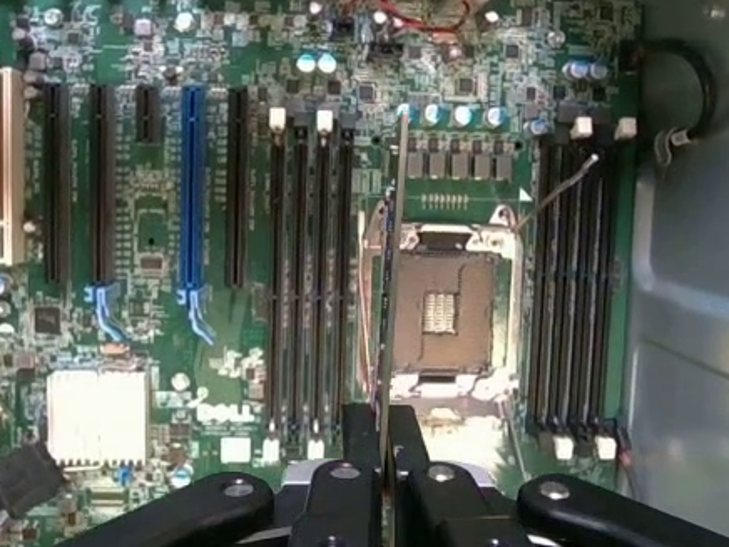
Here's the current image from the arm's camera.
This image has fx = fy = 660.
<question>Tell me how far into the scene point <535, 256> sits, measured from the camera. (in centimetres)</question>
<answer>31.5 centimetres</answer>
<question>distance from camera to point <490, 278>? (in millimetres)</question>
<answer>315 millimetres</answer>
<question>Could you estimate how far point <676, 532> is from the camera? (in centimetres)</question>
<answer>9.6 centimetres</answer>
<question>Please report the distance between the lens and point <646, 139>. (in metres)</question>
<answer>0.309 metres</answer>
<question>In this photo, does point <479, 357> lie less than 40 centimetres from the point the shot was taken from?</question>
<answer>yep</answer>
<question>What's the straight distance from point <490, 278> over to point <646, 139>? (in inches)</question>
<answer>3.8 inches</answer>
